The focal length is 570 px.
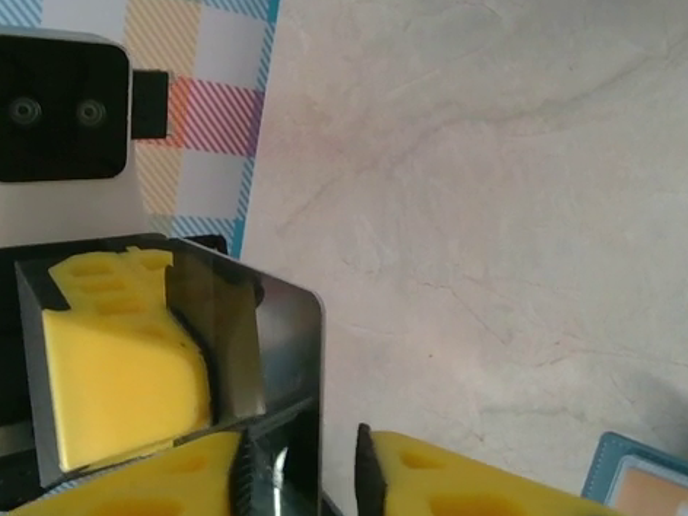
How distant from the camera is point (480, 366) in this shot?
38.8 cm

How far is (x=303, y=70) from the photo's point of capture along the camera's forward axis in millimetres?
600

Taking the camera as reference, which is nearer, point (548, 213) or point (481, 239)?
point (548, 213)

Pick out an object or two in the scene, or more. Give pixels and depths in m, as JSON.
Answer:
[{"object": "teal-blue card holder", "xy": [677, 506], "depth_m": 0.267}]

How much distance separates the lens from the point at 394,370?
0.461 meters

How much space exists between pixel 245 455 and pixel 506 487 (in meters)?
0.039

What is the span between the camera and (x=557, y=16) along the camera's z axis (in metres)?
0.343

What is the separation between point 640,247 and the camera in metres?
0.301

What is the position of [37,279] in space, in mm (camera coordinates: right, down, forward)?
(-73, 5, 130)

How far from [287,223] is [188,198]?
183 mm

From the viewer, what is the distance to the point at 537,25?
355mm

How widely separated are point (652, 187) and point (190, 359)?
0.875ft

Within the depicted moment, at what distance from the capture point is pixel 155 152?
69.1 cm

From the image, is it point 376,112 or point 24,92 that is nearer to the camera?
point 24,92

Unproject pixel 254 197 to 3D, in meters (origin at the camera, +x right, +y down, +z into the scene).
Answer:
(-0.111, -0.074, 0.695)

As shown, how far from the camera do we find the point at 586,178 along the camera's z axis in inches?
12.83

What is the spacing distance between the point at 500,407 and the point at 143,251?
0.283m

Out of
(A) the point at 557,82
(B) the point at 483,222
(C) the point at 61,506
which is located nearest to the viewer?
(C) the point at 61,506
